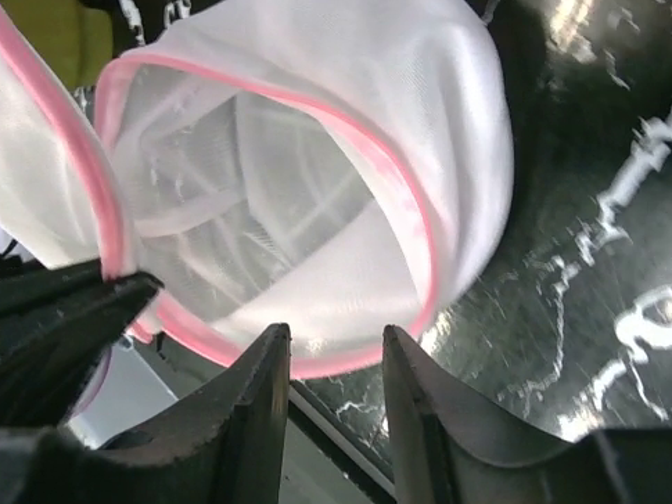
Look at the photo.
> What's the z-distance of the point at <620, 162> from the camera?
18.1 centimetres
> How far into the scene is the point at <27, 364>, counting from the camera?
15.0 centimetres
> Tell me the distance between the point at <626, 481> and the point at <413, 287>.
20.5 centimetres
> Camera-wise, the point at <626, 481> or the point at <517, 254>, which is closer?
the point at <626, 481>
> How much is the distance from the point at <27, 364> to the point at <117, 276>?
3.5 centimetres
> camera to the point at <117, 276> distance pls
16.9 centimetres
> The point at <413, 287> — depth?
23.6 centimetres
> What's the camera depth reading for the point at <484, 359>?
25.1 centimetres
